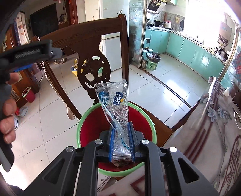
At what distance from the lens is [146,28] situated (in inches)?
51.60

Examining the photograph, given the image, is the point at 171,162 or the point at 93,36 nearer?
the point at 171,162

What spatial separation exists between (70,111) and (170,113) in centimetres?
109.7

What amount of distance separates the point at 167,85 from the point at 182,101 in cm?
36.8

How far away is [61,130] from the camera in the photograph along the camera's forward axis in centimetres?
91.2

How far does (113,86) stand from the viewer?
0.122m

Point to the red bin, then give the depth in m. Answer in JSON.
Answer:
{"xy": [89, 132], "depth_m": 0.317}

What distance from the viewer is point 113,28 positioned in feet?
1.041

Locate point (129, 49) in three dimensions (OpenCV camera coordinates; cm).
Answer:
(16.3, -99.8, 158.3)

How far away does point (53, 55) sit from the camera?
0.293ft

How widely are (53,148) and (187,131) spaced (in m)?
1.214

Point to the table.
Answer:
(213,135)

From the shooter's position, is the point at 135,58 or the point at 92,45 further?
the point at 135,58

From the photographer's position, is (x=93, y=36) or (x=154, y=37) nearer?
(x=93, y=36)

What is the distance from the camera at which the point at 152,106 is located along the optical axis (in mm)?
1132

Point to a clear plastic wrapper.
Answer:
[116, 108]

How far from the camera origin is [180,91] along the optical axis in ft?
4.237

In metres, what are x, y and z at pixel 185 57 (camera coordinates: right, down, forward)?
(1.709, -1.165, 1.794)

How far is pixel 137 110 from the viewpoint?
0.314 metres

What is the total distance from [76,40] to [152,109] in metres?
1.064
